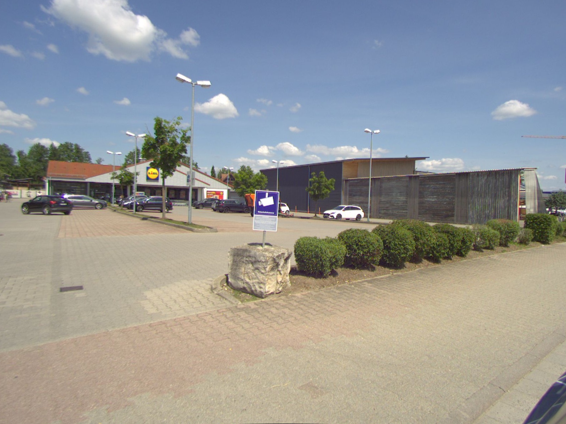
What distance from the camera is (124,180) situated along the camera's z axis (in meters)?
34.0

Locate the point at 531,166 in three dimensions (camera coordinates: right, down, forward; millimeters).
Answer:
(21465, -3779, 30165)

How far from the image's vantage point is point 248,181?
46079 mm

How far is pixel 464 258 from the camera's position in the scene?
9.30 m

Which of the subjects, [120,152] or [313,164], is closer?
[120,152]

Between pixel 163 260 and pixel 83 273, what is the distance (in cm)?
155

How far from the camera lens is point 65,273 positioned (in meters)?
6.35

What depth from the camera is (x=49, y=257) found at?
26.0ft

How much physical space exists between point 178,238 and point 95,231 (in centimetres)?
420

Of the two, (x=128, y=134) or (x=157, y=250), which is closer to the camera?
(x=157, y=250)

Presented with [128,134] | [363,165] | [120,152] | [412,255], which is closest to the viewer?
[412,255]

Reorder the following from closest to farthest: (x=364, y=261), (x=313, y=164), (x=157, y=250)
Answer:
(x=364, y=261), (x=157, y=250), (x=313, y=164)

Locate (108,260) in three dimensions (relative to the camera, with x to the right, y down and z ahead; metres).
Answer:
(-3.78, 1.01, 7.62)

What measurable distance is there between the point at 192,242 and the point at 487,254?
8728 millimetres

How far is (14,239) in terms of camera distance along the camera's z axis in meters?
10.7

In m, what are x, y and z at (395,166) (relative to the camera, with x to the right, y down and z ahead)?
(17.17, -6.77, 53.49)

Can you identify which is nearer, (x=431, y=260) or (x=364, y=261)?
(x=364, y=261)

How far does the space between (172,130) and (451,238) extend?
15541 mm

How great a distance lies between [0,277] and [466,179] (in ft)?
117

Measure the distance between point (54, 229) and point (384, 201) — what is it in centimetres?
3526

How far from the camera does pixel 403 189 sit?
39.7 metres

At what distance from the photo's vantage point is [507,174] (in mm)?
30368

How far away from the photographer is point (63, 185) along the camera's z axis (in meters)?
53.0
